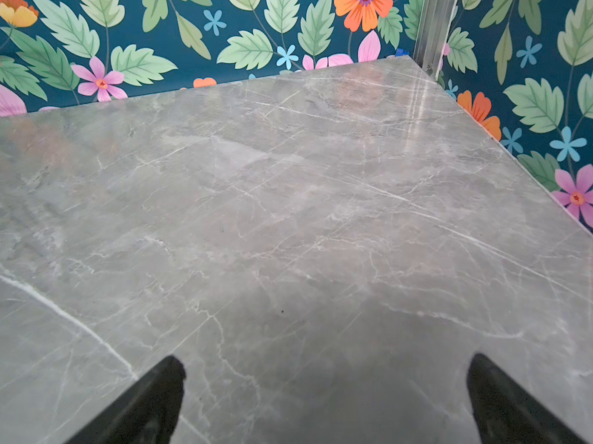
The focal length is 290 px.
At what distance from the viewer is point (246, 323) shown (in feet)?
0.621

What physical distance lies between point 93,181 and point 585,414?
39.5 cm

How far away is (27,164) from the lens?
0.316 m

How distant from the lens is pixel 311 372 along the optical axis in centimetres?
16.8

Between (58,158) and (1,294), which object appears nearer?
(1,294)

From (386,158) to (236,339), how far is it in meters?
0.197

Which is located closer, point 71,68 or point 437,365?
point 437,365

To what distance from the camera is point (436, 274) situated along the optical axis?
195mm

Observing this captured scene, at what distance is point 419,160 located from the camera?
0.869ft

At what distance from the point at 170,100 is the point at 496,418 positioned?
0.416 meters

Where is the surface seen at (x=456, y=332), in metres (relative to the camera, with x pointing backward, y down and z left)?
(-0.171, 0.063, -0.099)

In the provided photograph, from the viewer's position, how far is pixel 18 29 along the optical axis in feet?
1.167

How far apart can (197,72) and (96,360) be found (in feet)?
1.175

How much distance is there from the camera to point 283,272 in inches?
8.19

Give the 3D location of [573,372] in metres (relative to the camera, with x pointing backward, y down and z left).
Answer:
(-0.151, 0.080, -0.155)

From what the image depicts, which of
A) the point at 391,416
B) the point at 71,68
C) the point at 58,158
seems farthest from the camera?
the point at 71,68

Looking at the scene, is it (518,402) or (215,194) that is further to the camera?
(215,194)

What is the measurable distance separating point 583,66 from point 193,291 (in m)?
0.375

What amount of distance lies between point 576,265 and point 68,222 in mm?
396

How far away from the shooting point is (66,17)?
0.352m

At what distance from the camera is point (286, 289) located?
201mm

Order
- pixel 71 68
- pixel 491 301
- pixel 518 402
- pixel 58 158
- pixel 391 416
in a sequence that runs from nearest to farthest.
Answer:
pixel 518 402, pixel 391 416, pixel 491 301, pixel 58 158, pixel 71 68

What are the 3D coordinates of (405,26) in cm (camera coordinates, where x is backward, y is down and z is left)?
(-40.2, -27.6, -16.4)
